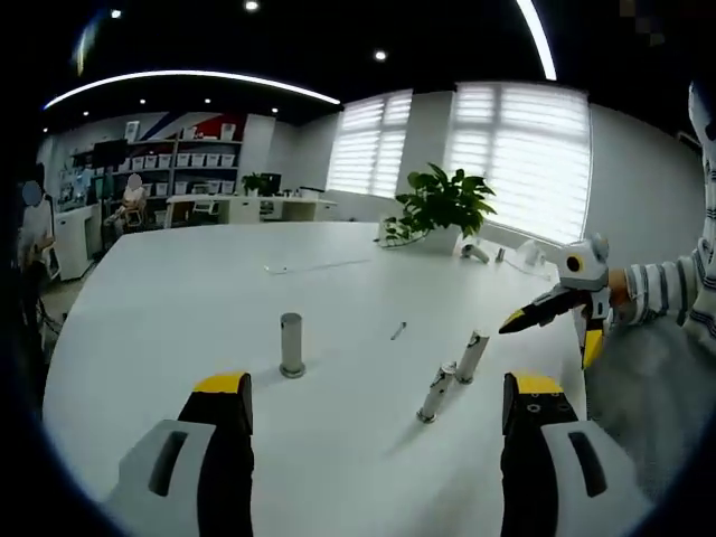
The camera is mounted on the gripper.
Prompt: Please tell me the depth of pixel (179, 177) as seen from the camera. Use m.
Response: 3.232m or so.

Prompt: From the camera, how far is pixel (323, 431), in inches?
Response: Depth: 6.3in.

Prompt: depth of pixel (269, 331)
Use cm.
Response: Estimated at 27.3cm.

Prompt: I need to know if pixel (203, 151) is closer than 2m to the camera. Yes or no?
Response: No.

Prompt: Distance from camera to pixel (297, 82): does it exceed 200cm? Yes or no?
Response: Yes.

